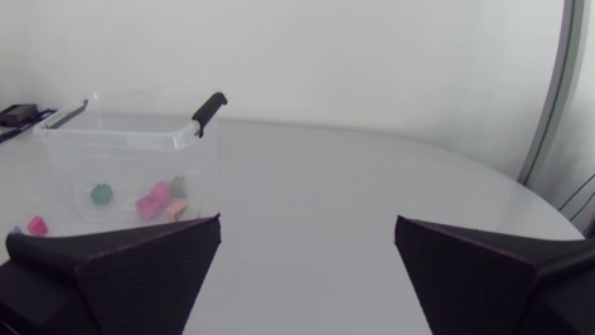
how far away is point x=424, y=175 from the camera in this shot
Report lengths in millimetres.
roughly 574 millimetres
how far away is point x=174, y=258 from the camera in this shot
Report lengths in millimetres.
roughly 71 millimetres
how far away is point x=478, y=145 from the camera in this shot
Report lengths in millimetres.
roughly 757 millimetres
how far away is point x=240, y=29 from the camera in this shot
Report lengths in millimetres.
roughly 653 millimetres
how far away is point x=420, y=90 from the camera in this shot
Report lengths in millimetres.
roughly 692 millimetres
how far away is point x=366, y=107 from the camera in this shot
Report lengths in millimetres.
roughly 735 millimetres
